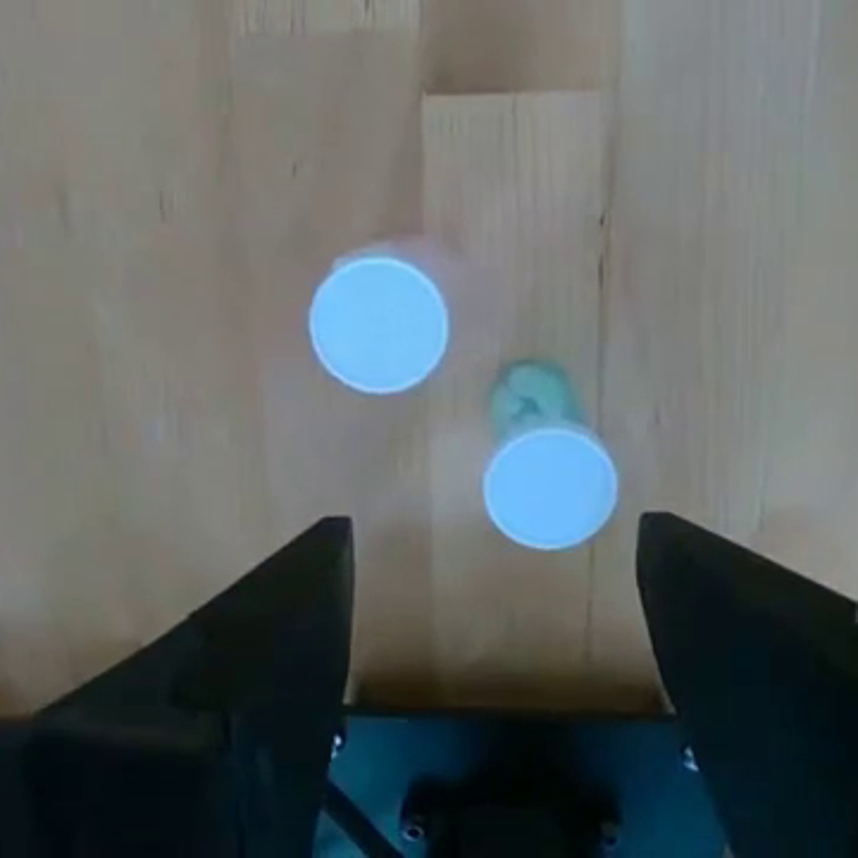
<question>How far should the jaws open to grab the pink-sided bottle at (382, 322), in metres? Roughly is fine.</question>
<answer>0.03</answer>
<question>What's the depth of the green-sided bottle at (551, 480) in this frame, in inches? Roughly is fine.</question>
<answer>6</answer>
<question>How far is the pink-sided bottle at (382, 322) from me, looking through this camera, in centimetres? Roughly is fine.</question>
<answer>14</answer>
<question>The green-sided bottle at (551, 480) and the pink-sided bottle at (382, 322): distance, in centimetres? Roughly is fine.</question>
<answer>4</answer>
